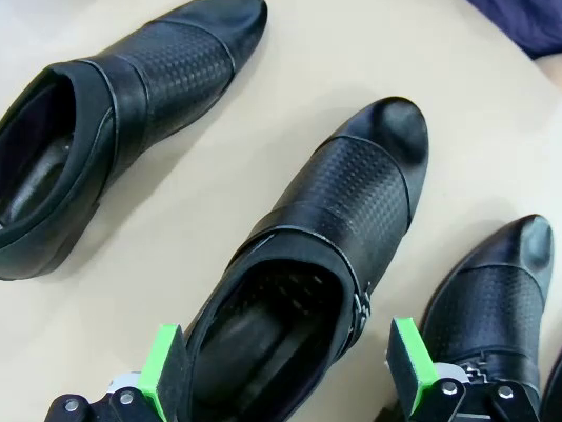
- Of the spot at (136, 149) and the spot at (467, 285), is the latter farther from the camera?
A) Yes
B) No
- A
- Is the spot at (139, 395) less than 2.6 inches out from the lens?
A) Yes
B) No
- B
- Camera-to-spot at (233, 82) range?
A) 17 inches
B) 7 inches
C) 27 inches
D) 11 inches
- D
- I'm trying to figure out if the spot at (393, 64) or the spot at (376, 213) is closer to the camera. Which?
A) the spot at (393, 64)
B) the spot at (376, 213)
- B
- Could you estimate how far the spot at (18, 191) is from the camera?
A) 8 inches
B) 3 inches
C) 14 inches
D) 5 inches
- A
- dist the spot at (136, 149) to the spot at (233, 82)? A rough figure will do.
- 4 inches
